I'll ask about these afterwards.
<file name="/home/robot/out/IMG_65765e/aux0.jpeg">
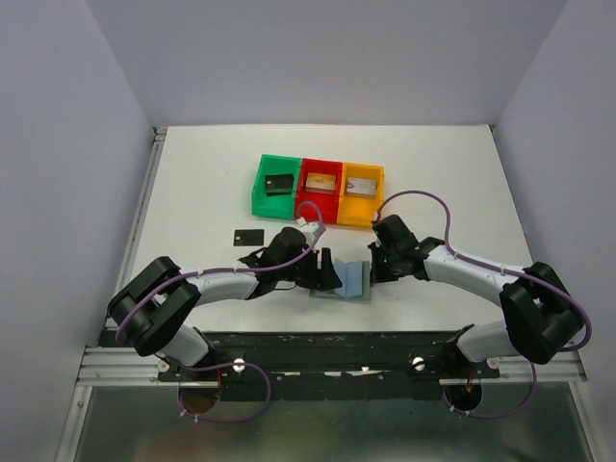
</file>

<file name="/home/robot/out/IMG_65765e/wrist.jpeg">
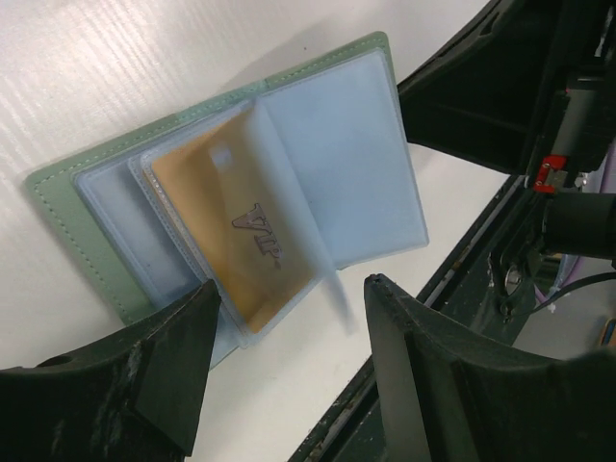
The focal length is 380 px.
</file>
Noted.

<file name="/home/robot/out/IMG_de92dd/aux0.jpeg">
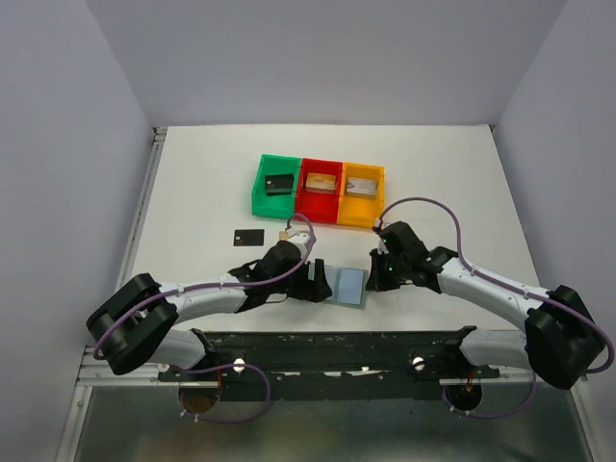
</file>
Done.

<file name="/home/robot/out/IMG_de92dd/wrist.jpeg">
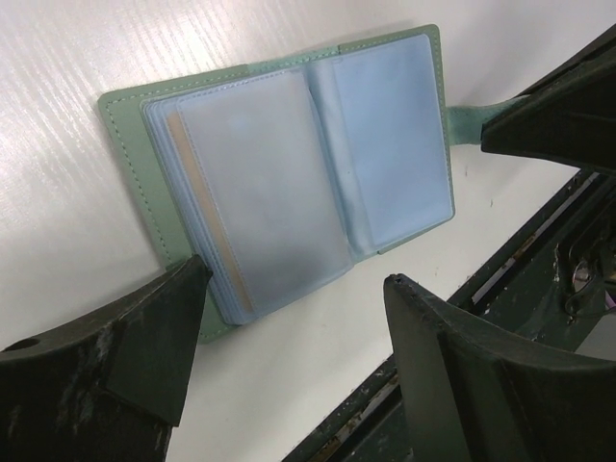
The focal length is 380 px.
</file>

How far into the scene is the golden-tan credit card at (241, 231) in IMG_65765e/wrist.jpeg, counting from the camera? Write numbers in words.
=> One hundred forty-eight millimetres.
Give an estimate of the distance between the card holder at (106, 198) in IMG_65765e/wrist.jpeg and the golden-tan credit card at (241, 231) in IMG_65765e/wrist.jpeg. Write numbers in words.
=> Forty-eight millimetres.
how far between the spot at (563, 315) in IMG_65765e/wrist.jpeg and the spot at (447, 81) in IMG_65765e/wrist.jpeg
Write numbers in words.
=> Four hundred forty-one millimetres.
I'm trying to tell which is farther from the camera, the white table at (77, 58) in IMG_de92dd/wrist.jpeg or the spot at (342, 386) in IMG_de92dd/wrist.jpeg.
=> The spot at (342, 386) in IMG_de92dd/wrist.jpeg.
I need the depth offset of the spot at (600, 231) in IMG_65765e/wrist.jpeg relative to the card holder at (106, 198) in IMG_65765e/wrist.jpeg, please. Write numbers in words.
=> Two hundred five millimetres.
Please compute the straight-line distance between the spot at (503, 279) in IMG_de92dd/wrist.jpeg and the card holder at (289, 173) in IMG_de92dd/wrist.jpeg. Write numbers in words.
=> Two hundred ten millimetres.
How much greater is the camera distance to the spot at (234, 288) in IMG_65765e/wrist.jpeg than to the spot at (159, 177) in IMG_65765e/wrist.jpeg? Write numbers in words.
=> Twenty-two millimetres.
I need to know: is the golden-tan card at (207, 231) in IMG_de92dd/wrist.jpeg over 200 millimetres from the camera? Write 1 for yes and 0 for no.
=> 0
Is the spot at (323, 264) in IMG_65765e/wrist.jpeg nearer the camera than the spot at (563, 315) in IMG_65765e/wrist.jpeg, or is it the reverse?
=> The spot at (323, 264) in IMG_65765e/wrist.jpeg.
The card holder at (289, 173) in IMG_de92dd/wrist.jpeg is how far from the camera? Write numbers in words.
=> One hundred sixty-two millimetres.
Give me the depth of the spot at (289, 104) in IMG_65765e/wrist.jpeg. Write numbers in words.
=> One hundred fifty-five millimetres.
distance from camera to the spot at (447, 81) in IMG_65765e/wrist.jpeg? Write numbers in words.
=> One hundred sixty-five millimetres.
